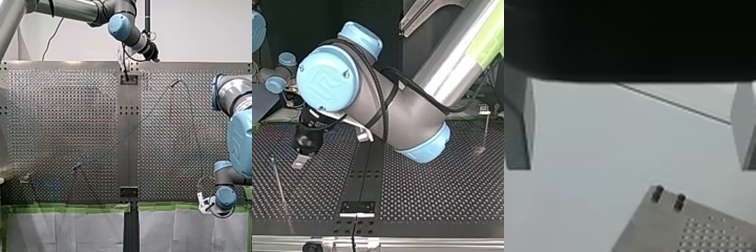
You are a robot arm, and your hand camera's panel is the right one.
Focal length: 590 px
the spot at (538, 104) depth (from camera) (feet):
4.2
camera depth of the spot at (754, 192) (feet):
4.0
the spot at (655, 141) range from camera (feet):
4.1
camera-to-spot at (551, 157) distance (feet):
4.2
